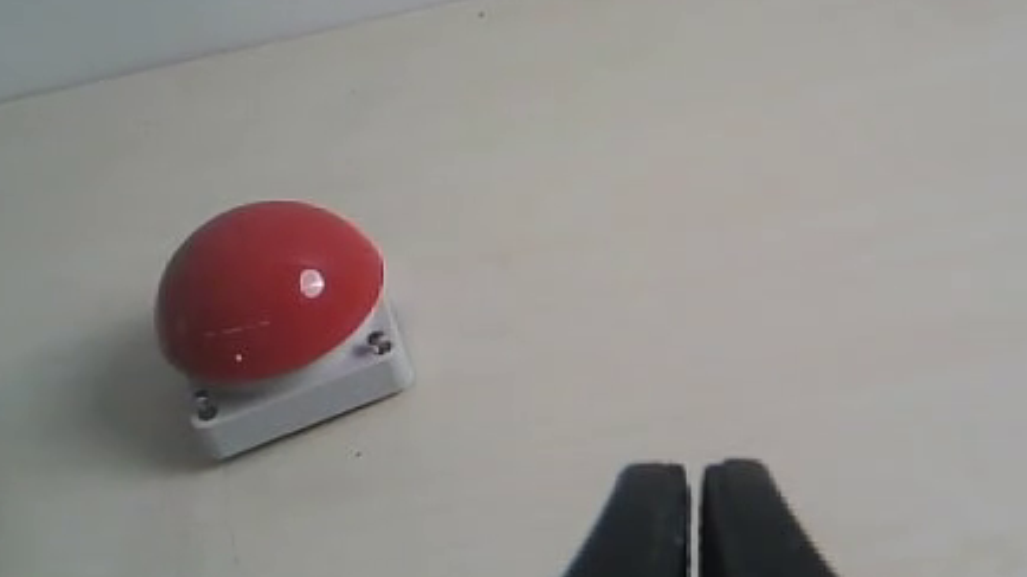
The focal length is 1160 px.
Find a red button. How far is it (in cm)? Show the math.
Pixel: (273, 282)
Edges: (227, 214), (302, 364)
Size in the image = sqrt((302 - 227)^2 + (364 - 214)^2) = 168 px
True size ≈ 6.8 cm
Distance from the camera = focal length * true size / size in the image = 1160 * 6.8 / 168 = 47.0 cm
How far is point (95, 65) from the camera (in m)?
0.70
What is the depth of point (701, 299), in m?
0.49
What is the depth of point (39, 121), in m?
0.68
